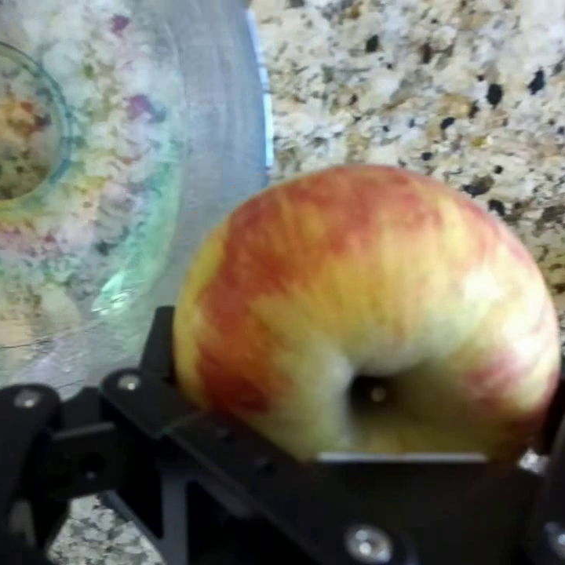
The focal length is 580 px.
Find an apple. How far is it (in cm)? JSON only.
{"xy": [364, 283], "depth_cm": 10.0}
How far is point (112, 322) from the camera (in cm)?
35.7
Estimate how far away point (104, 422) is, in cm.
11.2
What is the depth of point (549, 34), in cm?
29.1
